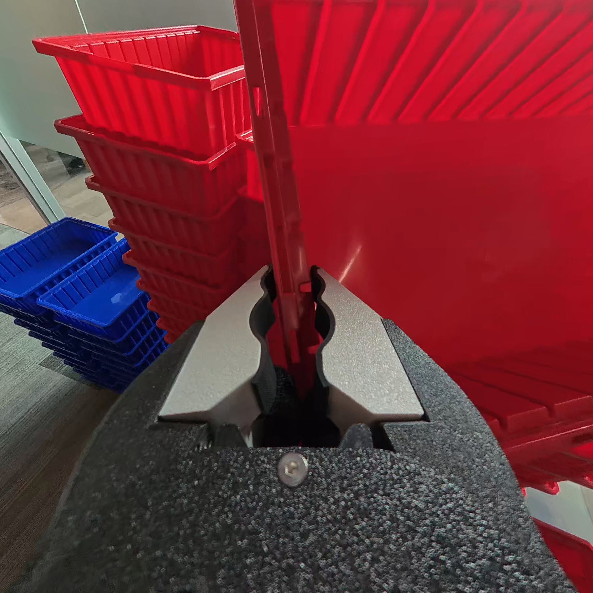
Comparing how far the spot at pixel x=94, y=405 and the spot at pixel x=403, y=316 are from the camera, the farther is the spot at pixel x=94, y=405.
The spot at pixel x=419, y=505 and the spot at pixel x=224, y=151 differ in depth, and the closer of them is the spot at pixel x=419, y=505.
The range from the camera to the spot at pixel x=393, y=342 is 8.6 cm.
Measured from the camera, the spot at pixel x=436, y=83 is 19.9 cm away.
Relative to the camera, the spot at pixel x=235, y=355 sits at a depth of 8.0 cm.
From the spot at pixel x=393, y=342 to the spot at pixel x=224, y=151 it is 42.2 cm.
